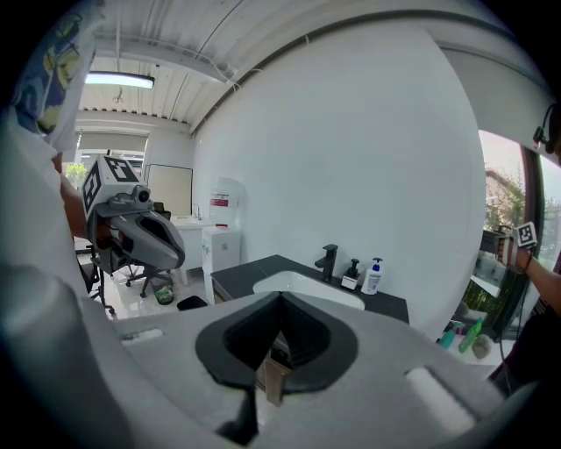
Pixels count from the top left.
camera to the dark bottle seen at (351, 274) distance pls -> 0.530 m
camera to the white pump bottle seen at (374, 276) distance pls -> 0.463 m
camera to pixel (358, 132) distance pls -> 0.526 m
